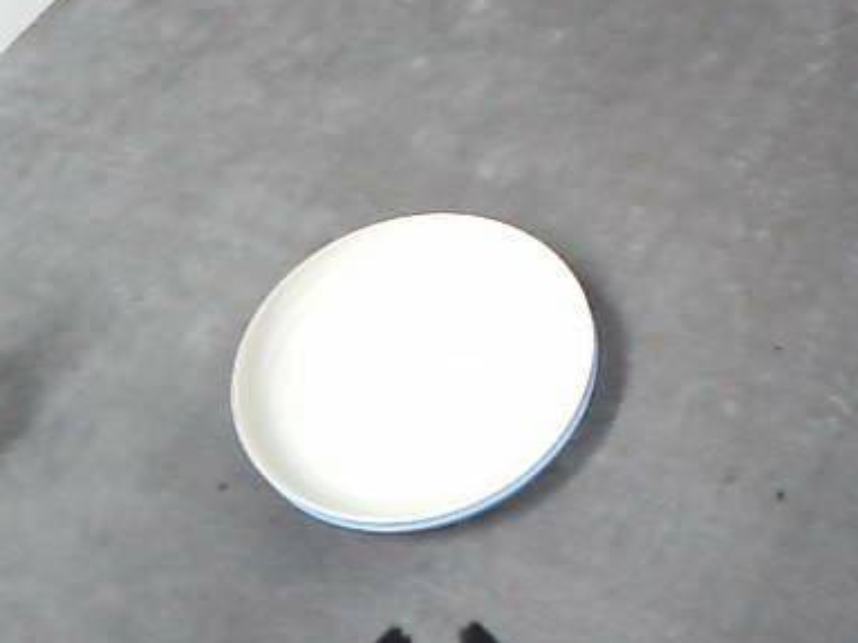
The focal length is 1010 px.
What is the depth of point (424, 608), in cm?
50.2
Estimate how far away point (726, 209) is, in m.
0.586
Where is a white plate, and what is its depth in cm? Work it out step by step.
Pixel: (415, 370)
Opposite edges: (248, 455), (581, 289)
Span in the image = √((581 − 248)² + (455 − 289)²) = 372 px
Real span ≈ 20.1 cm
Depth = focal length × real span / span in the image = 1010 × 20.1 / 372 = 54.6 cm
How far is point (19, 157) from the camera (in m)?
0.801
